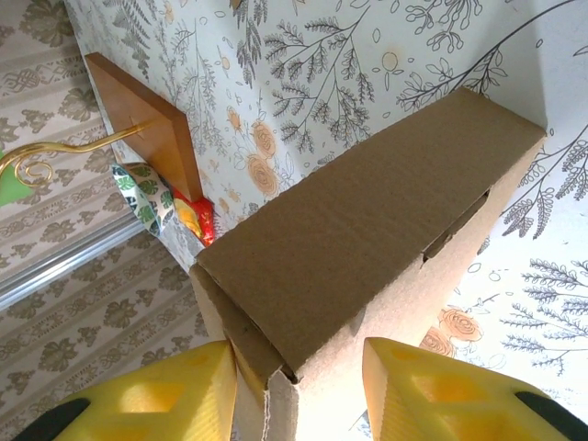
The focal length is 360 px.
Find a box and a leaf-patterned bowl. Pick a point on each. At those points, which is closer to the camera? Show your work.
Box: at (360, 252), depth: about 9.5 cm
Leaf-patterned bowl: at (143, 188), depth: about 46.8 cm
Compare the depths: 9.5 < 46.8
Answer: box
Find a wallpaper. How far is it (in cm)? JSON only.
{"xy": [280, 83], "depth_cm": 24.2}
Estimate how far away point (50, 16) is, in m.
0.483
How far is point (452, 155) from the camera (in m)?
0.124
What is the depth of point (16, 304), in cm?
76.1
